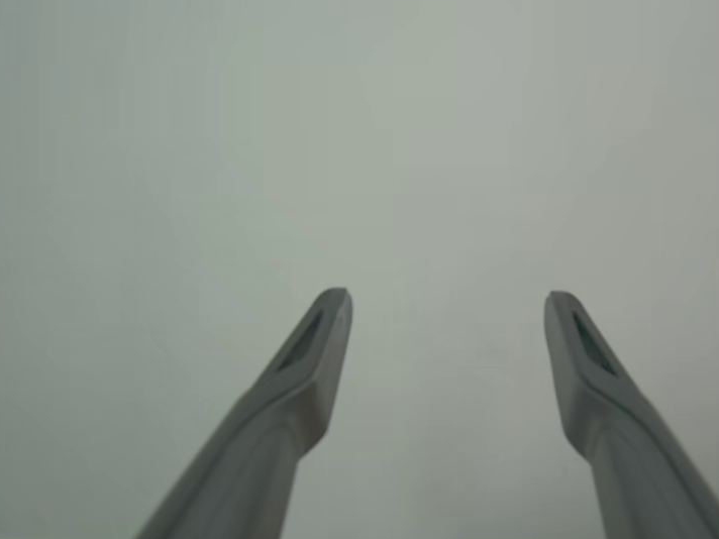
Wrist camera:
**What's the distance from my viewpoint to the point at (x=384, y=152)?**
49.7 centimeters

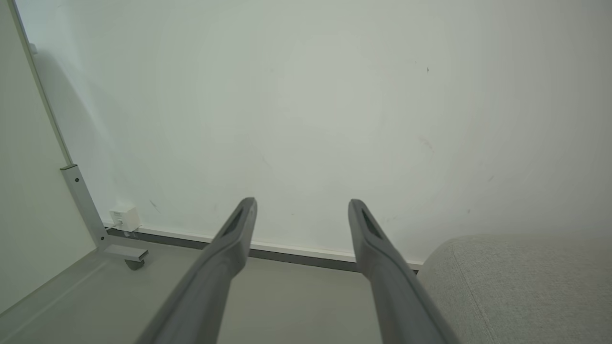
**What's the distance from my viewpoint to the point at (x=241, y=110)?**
63.0 centimeters

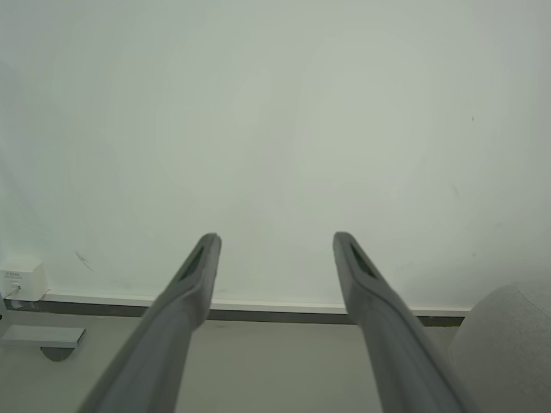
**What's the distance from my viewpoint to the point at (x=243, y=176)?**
63.0 centimeters

